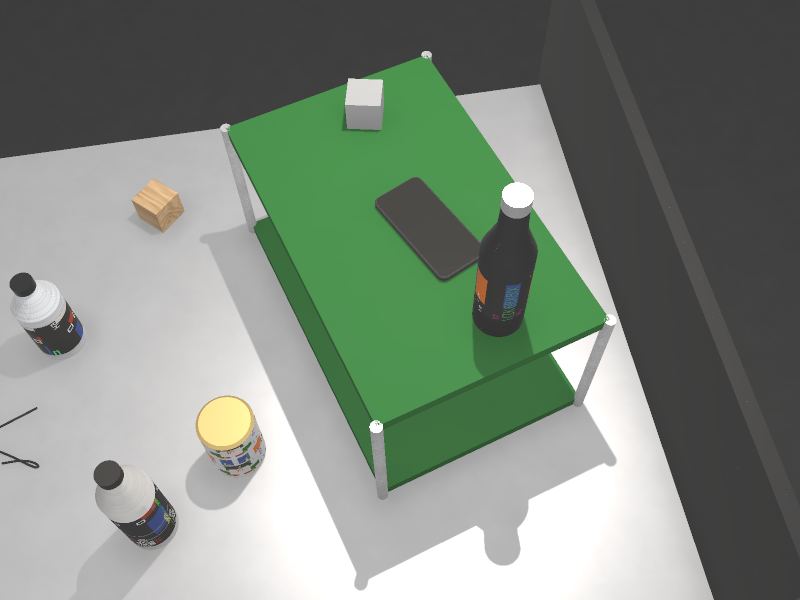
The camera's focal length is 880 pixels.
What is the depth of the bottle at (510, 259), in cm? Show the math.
Actual size ≈ 5.7 cm
Edge pixels: (479, 255), (535, 263)
Size in pixels = √((535 - 479)² + (263 - 255)²) = 57 px
Depth = focal length · actual size / size in pixels = 880 · 5.7 / 57 = 88.0 cm
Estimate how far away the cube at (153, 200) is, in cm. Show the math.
Actual size ≈ 6.8 cm
Edge pixels: (142, 189), (174, 221)
Size in pixels = √((174 - 142)² + (221 - 189)²) = 45 px
Depth = focal length · actual size / size in pixels = 880 · 6.8 / 45 = 133.0 cm
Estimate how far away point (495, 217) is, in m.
1.10
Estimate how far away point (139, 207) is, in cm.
136.4
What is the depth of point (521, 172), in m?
1.44
